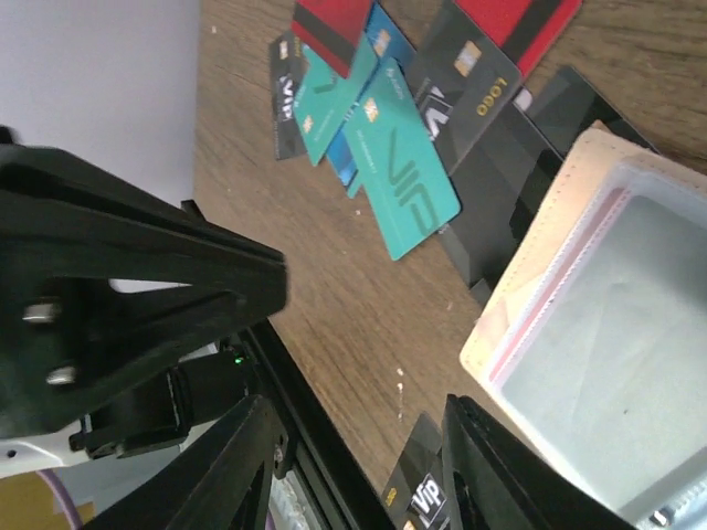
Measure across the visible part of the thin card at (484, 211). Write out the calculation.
Actual span ≈ 6.5 cm
Edges: (454, 264), (534, 126)
Span in the image = sqrt((534 - 454)^2 + (264 - 126)^2) = 160 px
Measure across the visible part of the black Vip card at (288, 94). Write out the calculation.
Actual span ≈ 8.6 cm
Edges: (285, 32), (292, 157)
Span in the image = sqrt((292 - 285)^2 + (157 - 32)^2) = 125 px
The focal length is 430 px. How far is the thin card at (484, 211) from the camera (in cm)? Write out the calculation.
Depth = focal length * actual span / span in the image = 430 * 6.5 / 160 = 17.5 cm
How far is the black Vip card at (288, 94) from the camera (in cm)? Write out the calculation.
Depth = focal length * actual span / span in the image = 430 * 8.6 / 125 = 29.6 cm
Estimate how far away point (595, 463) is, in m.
0.138
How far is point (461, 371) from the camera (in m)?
0.198
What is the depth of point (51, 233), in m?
0.094
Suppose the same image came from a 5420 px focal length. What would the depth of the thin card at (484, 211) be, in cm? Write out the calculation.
Depth = focal length * actual span / span in the image = 5420 * 6.5 / 160 = 220.2 cm
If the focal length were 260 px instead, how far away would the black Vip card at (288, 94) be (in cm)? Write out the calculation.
Depth = focal length * actual span / span in the image = 260 * 8.6 / 125 = 17.9 cm
